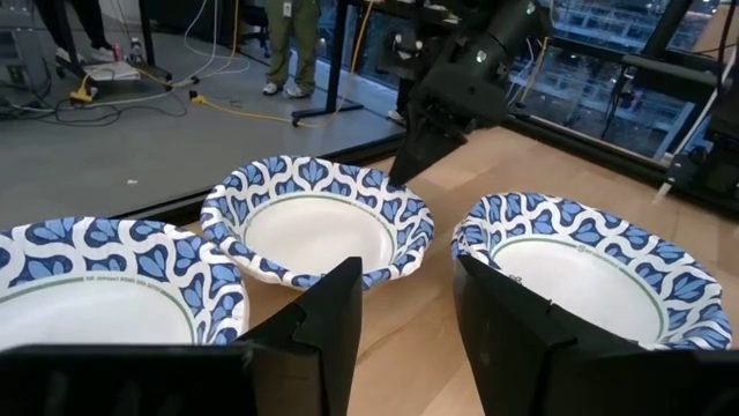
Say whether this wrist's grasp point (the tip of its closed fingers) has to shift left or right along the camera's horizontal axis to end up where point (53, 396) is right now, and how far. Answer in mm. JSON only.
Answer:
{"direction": "left", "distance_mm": 41}

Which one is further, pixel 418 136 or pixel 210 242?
pixel 418 136

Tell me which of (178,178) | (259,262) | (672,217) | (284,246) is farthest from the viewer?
(178,178)

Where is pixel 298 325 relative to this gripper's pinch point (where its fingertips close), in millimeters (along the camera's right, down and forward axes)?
(-23, 1, -43)

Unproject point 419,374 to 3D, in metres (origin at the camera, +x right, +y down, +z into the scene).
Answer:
(0.030, 0.103, 0.236)

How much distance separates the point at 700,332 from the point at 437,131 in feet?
0.774

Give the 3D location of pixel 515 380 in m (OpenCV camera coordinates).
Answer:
(0.026, 0.031, 0.069)

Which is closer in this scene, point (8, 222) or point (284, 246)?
point (284, 246)

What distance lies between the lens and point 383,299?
285mm

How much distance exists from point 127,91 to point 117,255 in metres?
2.870

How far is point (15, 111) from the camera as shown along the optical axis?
201.5 centimetres

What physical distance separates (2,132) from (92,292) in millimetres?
2364

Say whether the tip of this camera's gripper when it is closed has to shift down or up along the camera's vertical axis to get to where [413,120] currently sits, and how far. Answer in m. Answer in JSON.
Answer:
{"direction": "up", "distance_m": 0.105}

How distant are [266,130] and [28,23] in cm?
146.5

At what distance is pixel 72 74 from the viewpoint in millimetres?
2523

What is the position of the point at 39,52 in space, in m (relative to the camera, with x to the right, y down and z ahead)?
(-2.023, -0.966, 2.249)

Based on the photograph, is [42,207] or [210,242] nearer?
[210,242]

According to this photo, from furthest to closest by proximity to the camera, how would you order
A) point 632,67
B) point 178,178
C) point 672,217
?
point 178,178, point 632,67, point 672,217

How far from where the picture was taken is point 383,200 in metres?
0.374

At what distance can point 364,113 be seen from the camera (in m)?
3.000

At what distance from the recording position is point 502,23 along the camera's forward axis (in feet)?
1.070

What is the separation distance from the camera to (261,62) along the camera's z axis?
3702 millimetres

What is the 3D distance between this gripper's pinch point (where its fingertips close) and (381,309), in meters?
0.175

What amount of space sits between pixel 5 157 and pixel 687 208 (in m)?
2.428

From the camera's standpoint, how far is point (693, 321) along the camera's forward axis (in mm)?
250

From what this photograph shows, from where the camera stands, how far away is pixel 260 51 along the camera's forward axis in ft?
11.958

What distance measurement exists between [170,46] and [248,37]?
75.1 centimetres
